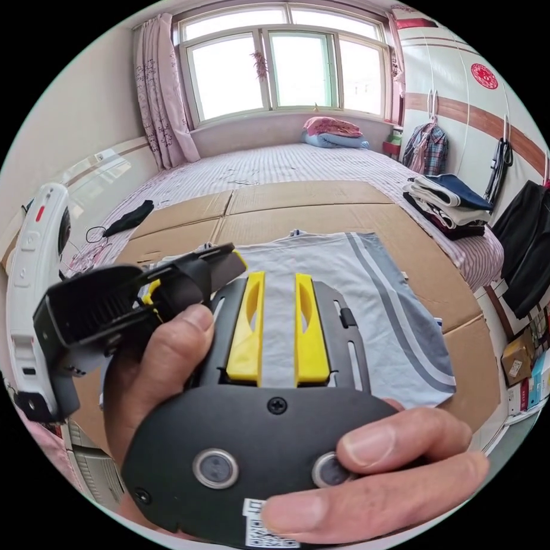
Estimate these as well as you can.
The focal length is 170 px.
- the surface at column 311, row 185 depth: 826 millimeters
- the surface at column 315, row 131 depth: 1616 millimeters
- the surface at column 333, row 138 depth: 1622 millimeters
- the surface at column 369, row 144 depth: 2052 millimeters
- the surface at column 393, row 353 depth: 257 millimeters
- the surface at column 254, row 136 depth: 2032 millimeters
